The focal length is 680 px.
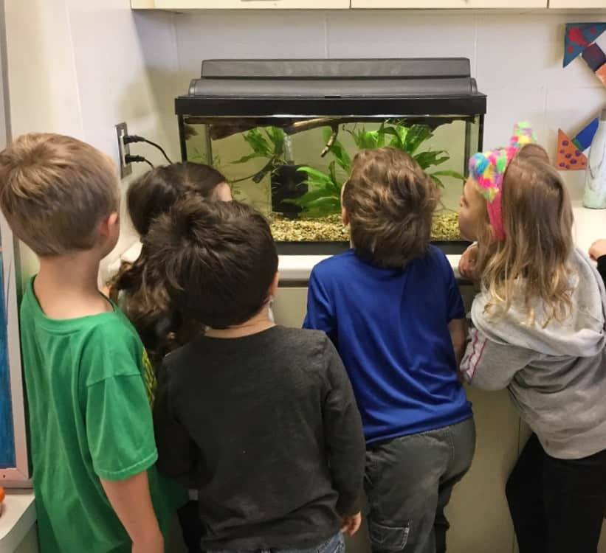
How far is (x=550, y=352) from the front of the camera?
3.96 feet

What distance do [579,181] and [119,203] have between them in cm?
148

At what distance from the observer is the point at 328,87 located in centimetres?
150

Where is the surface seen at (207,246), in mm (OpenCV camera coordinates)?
(-132, -41, 931)

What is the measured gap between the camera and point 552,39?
1896 mm

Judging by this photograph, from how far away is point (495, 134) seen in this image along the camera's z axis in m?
1.98

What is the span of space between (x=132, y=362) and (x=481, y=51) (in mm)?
1425

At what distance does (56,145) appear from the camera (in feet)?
3.11

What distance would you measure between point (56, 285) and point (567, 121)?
5.07 feet

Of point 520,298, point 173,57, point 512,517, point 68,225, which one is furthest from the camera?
point 173,57

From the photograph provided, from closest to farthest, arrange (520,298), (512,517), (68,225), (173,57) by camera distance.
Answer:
(68,225) < (520,298) < (512,517) < (173,57)

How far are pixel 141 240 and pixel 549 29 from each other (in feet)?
4.35

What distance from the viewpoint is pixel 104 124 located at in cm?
146

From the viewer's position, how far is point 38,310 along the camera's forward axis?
1024 mm

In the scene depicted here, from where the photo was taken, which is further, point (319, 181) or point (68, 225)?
point (319, 181)

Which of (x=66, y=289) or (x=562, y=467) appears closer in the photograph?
(x=66, y=289)

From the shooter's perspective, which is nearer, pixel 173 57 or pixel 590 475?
pixel 590 475

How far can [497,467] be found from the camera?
1.52m

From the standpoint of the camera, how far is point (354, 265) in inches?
48.8

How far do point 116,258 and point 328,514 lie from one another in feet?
2.41

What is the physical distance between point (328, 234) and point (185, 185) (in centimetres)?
43

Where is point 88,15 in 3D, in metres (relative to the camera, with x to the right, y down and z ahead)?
(-0.43, -0.53, 1.37)

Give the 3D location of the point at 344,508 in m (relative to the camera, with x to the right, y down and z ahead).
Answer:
(0.07, 0.38, 1.12)
